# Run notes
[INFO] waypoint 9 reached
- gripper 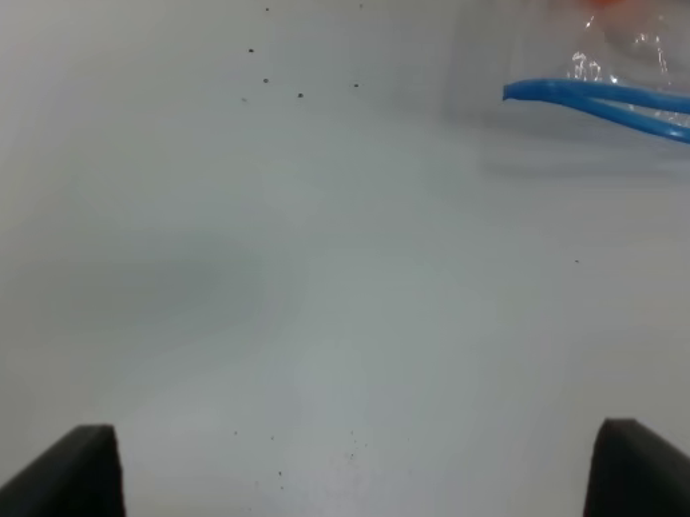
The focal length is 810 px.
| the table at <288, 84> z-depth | 47 centimetres |
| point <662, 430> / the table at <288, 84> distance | 27 centimetres |
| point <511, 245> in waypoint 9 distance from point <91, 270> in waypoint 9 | 21 centimetres |
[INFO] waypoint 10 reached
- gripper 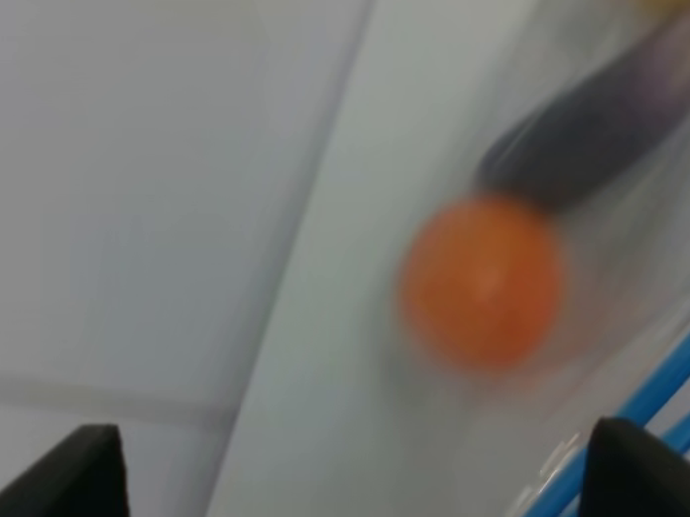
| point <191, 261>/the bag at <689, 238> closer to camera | the bag at <689, 238> |
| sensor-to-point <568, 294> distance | 41 centimetres |
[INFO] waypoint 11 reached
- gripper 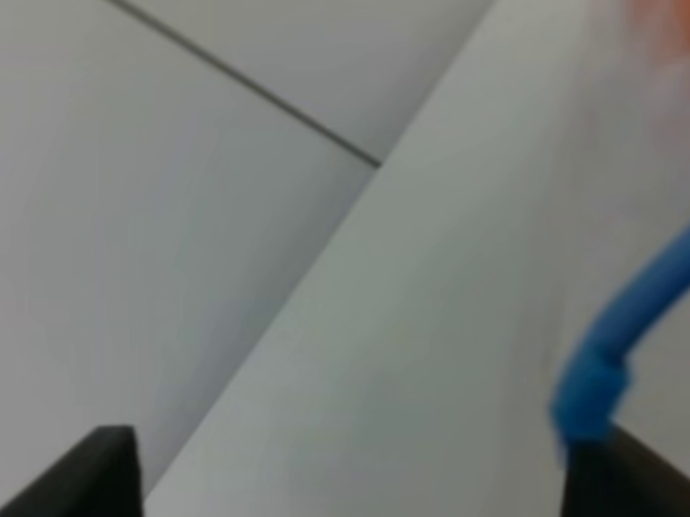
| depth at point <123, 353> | 55 centimetres |
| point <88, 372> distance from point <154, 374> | 4 centimetres |
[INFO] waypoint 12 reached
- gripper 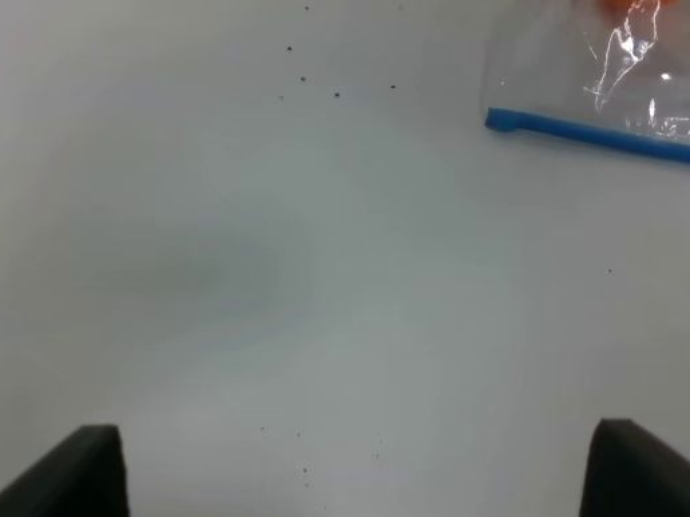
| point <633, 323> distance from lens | 39 centimetres |
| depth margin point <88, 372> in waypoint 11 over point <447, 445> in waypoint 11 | 23 centimetres |
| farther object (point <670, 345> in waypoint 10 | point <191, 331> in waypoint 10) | point <191, 331> in waypoint 10 |
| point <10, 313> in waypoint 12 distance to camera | 39 centimetres |
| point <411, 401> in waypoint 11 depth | 35 centimetres |
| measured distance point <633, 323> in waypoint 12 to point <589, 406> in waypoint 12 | 5 centimetres |
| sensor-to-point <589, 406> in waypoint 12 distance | 36 centimetres |
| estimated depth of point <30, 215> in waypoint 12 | 42 centimetres |
